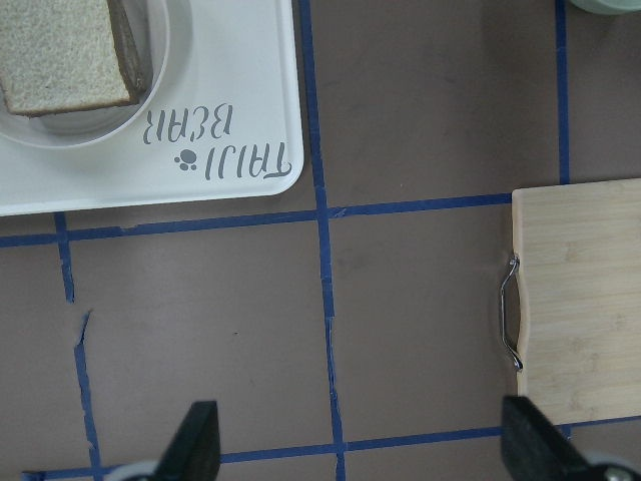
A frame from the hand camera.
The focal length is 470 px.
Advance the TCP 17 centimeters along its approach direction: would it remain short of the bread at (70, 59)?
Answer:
Yep.
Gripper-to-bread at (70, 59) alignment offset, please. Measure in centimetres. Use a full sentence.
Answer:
To point right at the bread at (70, 59), I need to shift 22.0 centimeters left and 18.1 centimeters up.
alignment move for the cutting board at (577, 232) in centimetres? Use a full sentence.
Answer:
Pointing the fingers straight at the cutting board at (577, 232) calls for a shift of 23.0 centimeters right and 3.3 centimeters up.
